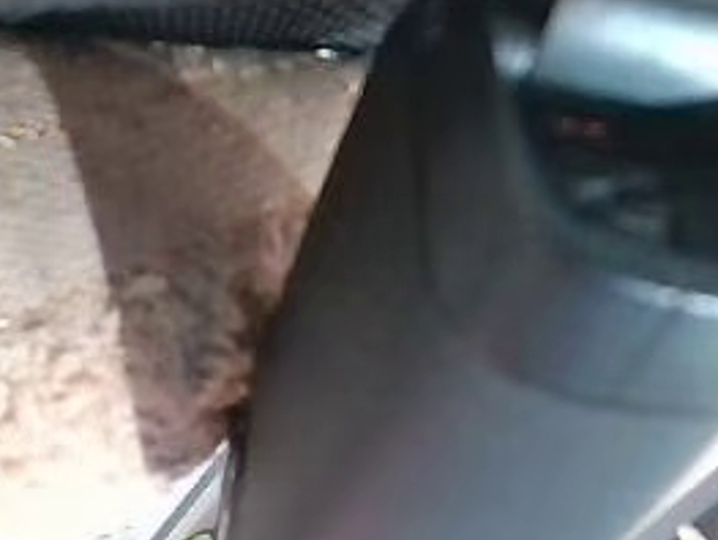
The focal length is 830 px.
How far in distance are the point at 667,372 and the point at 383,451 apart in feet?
0.082

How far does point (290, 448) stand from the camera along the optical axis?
0.086 m

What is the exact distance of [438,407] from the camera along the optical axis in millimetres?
68

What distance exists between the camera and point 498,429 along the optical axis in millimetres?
68

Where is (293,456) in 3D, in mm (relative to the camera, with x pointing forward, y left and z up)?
(86, 7, -20)

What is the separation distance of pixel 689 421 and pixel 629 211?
0.017 metres

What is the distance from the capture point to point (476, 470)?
0.072 metres

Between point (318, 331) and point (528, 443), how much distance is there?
2.2 centimetres

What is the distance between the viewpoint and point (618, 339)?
59 mm

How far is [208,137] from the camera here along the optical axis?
0.094m

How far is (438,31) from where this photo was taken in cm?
6.2

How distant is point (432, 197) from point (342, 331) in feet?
0.058

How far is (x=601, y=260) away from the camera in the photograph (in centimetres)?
5.7

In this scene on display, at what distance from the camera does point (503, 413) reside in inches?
2.61

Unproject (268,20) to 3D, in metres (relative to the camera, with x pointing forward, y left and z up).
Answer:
(0.077, 0.009, 0.024)

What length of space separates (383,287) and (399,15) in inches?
0.87

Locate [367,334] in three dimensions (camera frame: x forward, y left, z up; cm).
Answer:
(7.2, -0.1, -0.6)
